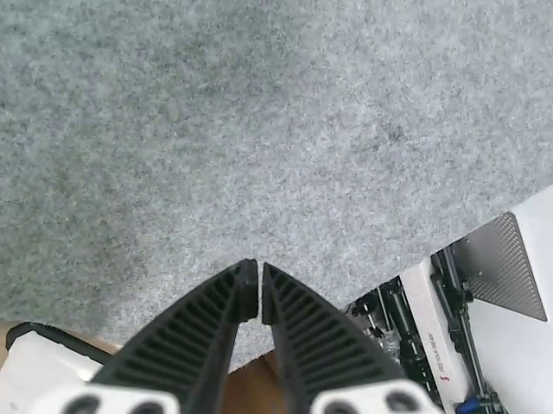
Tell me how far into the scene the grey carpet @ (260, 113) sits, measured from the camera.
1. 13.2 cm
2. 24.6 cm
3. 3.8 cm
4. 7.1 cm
2
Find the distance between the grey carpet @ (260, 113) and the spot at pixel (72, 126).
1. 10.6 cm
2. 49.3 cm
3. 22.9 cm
1
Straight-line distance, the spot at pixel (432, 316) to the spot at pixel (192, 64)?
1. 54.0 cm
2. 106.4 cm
2
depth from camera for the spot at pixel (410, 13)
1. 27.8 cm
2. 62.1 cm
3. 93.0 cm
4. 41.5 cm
1
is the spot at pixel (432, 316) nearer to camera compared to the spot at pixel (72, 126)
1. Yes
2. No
2
